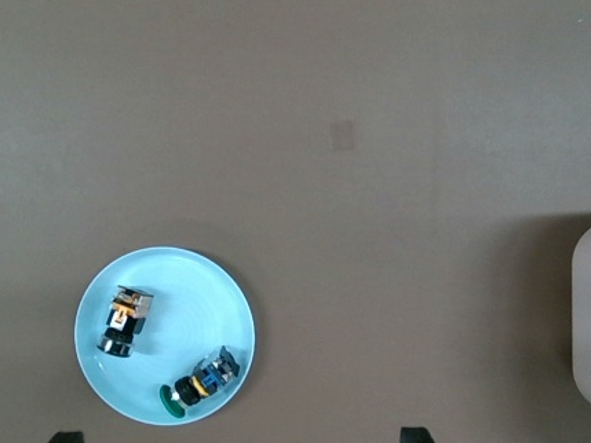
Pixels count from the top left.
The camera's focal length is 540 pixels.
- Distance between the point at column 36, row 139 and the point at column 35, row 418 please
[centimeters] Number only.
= 29.7
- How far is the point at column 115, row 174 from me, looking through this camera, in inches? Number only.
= 21.6
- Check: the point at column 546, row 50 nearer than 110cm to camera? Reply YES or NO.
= YES
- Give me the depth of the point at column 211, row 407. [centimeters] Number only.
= 53.3
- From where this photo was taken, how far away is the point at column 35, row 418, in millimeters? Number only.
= 553
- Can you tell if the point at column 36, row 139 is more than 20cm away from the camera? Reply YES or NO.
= YES
